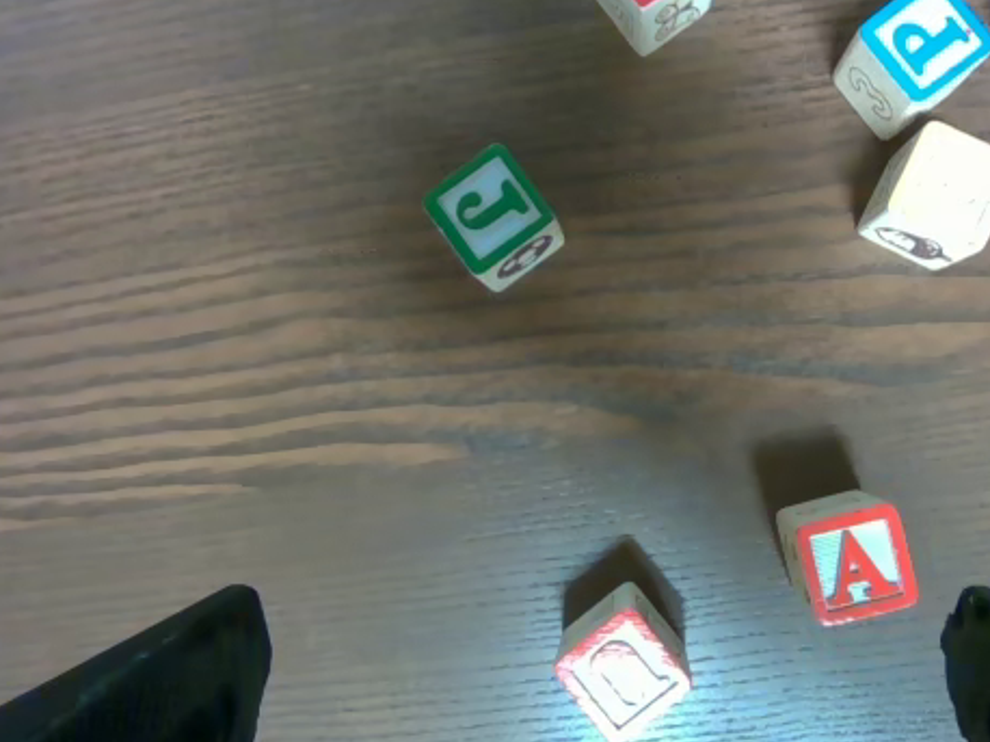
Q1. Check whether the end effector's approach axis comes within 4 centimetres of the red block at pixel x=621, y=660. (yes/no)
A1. No.

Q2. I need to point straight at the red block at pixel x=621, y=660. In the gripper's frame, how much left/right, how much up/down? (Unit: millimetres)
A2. Right 7 millimetres; down 88 millimetres.

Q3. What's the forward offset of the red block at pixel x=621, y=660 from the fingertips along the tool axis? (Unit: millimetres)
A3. 74 millimetres.

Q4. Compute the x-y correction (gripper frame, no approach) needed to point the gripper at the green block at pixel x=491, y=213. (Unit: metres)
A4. Left 0.031 metres; up 0.026 metres.

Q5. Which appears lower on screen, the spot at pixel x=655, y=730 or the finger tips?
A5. The spot at pixel x=655, y=730.

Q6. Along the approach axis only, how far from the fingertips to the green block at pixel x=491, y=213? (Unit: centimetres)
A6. 13.4 centimetres.

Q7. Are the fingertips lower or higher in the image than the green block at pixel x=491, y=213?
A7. Lower.

